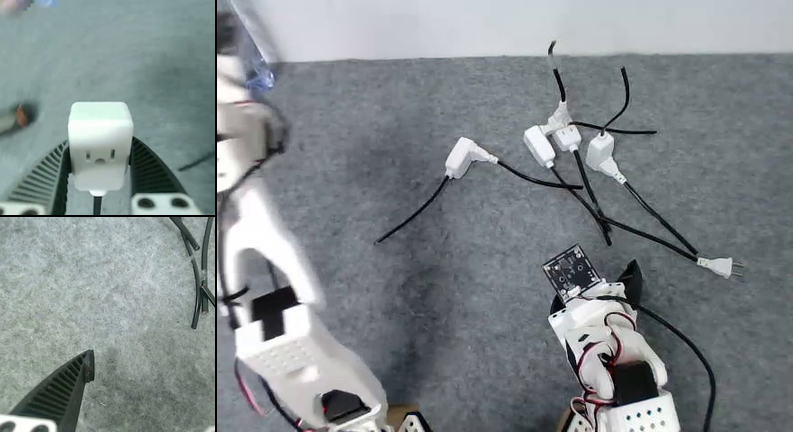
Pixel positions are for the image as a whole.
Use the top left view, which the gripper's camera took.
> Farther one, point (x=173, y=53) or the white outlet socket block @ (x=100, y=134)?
I think point (x=173, y=53).
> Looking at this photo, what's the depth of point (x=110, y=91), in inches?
Looks like 11.9 inches.
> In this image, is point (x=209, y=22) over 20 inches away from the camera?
No.
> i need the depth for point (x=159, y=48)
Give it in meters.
The depth is 0.299 meters.
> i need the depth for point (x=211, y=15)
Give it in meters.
Somewhere near 0.297 meters.
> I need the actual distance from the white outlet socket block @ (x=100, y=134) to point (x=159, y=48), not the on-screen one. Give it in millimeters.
The distance is about 236 millimeters.
